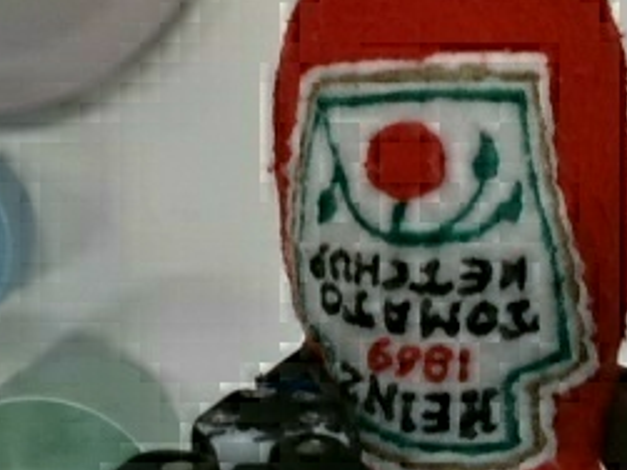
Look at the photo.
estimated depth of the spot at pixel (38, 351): 38.9 cm
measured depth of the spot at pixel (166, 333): 39.0 cm
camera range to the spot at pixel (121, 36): 40.0 cm
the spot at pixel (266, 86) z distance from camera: 40.5 cm
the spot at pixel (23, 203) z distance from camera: 39.3 cm
